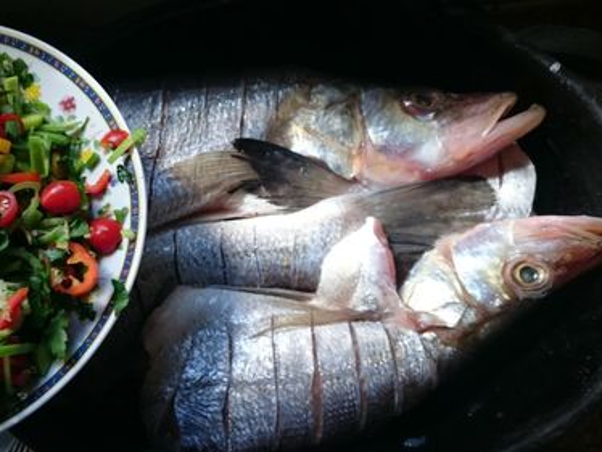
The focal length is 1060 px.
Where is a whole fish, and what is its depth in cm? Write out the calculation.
Pixel: (308, 131)
Endpoints: (140, 147), (540, 121)
Apparent size = √((540 − 140)² + (147 − 121)²) = 401 px
Physical size ≈ 27.0 cm
Distance = focal length × physical size ÷ apparent size = 1060 × 27.0 ÷ 401 = 71.4 cm
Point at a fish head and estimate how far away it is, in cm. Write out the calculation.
Pixel: (435, 132)
Endpoints: (366, 143), (544, 113)
Apparent size = √((544 − 366)² + (143 − 113)²) = 181 px
Physical size ≈ 12.0 cm
Distance = focal length × physical size ÷ apparent size = 1060 × 12.0 ÷ 181 = 70.3 cm
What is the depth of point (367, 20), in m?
0.728
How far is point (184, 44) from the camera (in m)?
0.736
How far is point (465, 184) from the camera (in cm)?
70.2
